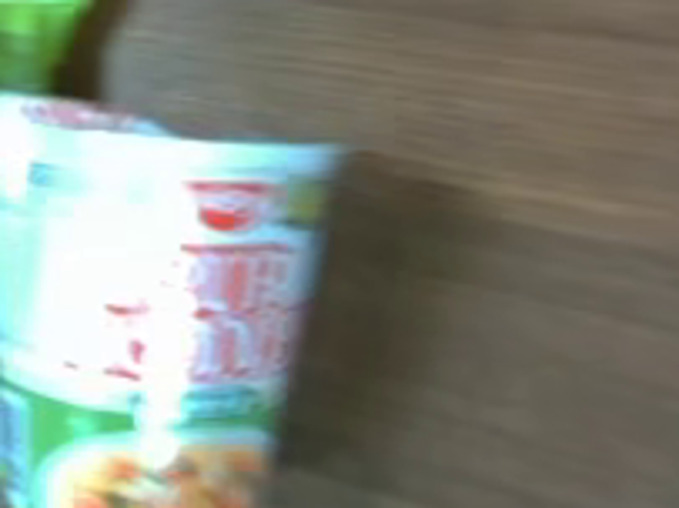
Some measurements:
> I'd like the distance from the camera to the spot at pixel (245,248). Measure in millimeters. Roughly is fine.
Approx. 253 mm
> I'd like the distance from the camera to the spot at pixel (215,469). Measure in millimeters. Roughly is fine.
Approx. 266 mm
> I'd like the distance from the camera to the spot at pixel (573,78). Measure in millimeters. Roughly is fine.
Approx. 314 mm
> I'd like the distance from the camera to the spot at pixel (78,369). Measure in millimeters. Roughly is fine.
Approx. 253 mm
> I'd like the distance from the camera to the spot at pixel (576,198). Measure in millimeters. Roughly is fine.
Approx. 314 mm
